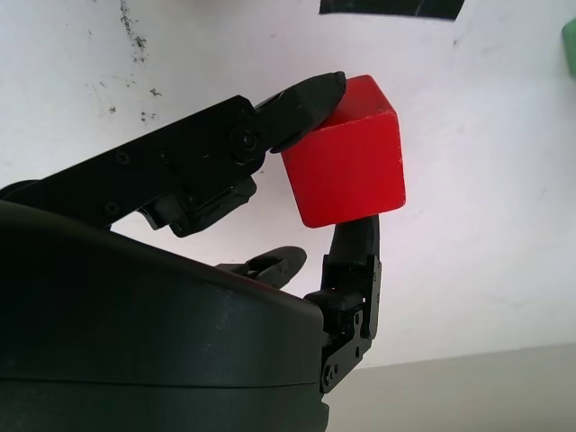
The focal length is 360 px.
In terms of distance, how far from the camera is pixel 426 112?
260 mm

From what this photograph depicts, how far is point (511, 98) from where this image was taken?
26.2 centimetres

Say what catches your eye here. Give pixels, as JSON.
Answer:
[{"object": "red block", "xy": [346, 157]}]

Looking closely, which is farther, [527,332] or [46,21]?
[527,332]

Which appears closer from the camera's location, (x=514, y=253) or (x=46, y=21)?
(x=46, y=21)

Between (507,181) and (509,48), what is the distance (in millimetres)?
138

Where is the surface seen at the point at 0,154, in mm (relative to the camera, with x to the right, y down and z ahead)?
(-194, -41, 230)

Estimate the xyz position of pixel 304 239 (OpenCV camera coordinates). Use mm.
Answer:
(9, 22, 345)

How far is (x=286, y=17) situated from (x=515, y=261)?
16.23 inches

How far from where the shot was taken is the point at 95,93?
21.3 cm

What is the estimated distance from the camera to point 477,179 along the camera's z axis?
32.2cm

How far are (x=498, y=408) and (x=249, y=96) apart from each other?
40.36 inches

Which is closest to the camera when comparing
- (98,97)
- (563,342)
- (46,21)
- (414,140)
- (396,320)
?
(46,21)

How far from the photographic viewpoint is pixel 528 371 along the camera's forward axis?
82.6cm

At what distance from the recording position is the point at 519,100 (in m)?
0.264

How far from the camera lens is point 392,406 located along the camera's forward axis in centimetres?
81.1

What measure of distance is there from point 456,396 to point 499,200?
703 millimetres

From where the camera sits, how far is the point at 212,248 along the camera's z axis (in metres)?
0.335
